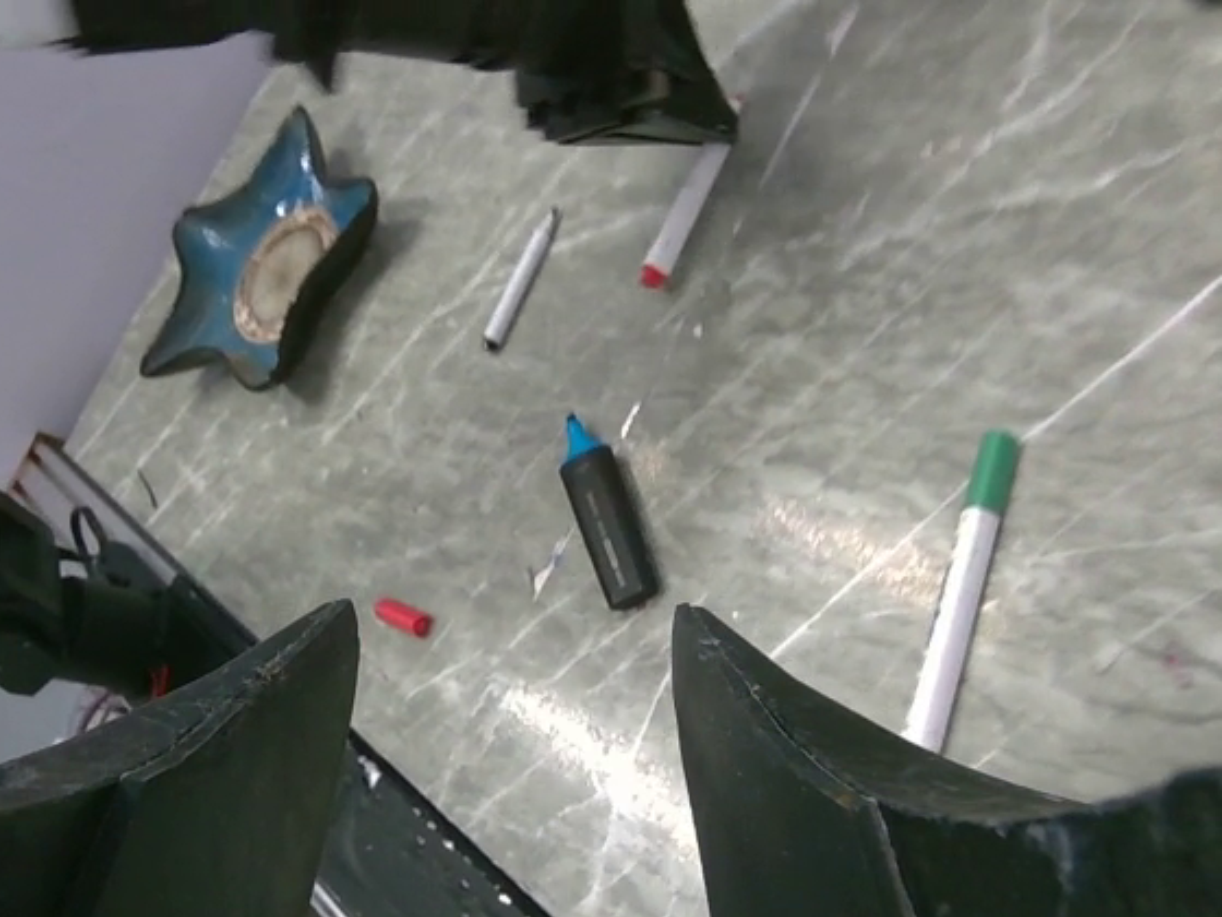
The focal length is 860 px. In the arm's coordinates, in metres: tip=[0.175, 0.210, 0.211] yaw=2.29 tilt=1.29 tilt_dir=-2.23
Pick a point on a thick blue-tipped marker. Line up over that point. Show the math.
Thick blue-tipped marker: at (594, 479)
Spot straight below the gripper: (853, 736)
Error right in the image ≈ -0.096 m
Error up in the image ≈ 0.117 m
Image right, in the arm's axes = (cos(yaw), sin(yaw)) = (cos(2.29), sin(2.29)) = (-0.659, 0.752)
Image up, in the arm's axes = (-sin(yaw), cos(yaw)) = (-0.752, -0.659)
Move = error right * image right + error up * image up = -0.096 * (-0.659, 0.752) + 0.117 * (-0.752, -0.659) = (-0.025, -0.149) m
Goal = tip + move = (0.175, 0.210) + (-0.025, -0.149) = (0.150, 0.061) m
Length of the move = sqrt((-0.025)^2 + (-0.149)^2) = 0.151 m
Lined up before moving (within 0.02 m)? 0.151 >= 0.02, so no
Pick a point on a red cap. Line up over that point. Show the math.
Red cap: at (396, 612)
Spot straight below the gripper: (853, 736)
Error right in the image ≈ -0.217 m
Error up in the image ≈ 0.073 m
Image right, in the arm's axes = (cos(yaw), sin(yaw)) = (cos(2.29), sin(2.29)) = (-0.659, 0.752)
Image up, in the arm's axes = (-sin(yaw), cos(yaw)) = (-0.752, -0.659)
Move = error right * image right + error up * image up = -0.217 * (-0.659, 0.752) + 0.073 * (-0.752, -0.659) = (0.088, -0.211) m
Goal = tip + move = (0.175, 0.210) + (0.088, -0.211) = (0.263, -0.001) m
Length of the move = sqrt(0.088^2 + (-0.211)^2) = 0.229 m
Lined up before moving (within 0.02 m)? 0.229 >= 0.02, so no
